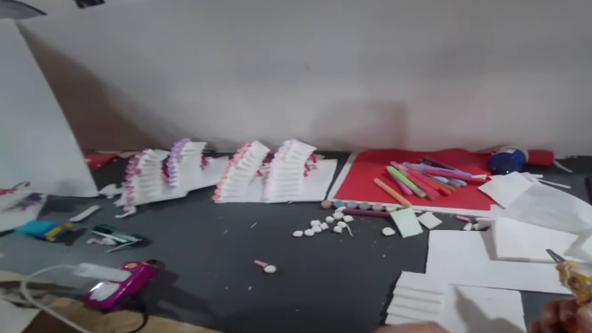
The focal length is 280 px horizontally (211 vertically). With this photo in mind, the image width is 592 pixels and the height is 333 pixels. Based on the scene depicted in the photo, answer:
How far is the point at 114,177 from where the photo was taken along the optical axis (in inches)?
39.49

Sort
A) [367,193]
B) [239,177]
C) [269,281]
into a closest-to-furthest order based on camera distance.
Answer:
[269,281] < [367,193] < [239,177]

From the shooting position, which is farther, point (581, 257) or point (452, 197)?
point (452, 197)

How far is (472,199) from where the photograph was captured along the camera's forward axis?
1.490 feet

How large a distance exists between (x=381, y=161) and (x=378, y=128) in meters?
0.09

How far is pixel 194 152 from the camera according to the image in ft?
2.74

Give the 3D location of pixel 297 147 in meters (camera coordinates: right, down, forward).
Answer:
(0.008, -0.051, 0.674)

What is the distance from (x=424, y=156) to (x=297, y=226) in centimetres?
34.4

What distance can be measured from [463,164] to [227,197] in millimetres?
526

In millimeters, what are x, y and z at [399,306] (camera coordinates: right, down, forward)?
(131, 240, 308)

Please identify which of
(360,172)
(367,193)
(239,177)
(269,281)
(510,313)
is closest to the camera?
(510,313)

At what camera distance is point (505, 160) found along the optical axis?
468 mm

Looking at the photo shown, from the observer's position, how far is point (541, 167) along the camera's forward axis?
480 mm

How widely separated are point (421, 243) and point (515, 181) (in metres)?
0.24

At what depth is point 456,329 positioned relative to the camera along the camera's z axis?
260mm

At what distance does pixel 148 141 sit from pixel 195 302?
66.7 centimetres

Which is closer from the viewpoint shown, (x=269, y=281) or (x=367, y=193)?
(x=269, y=281)

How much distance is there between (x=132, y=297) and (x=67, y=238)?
345 millimetres

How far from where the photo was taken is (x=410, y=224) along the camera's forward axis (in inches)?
17.57

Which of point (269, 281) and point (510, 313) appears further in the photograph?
point (269, 281)

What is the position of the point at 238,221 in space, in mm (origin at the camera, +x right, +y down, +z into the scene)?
(-116, 151, 608)

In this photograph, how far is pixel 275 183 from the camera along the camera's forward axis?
64.3 cm

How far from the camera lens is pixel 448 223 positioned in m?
0.42
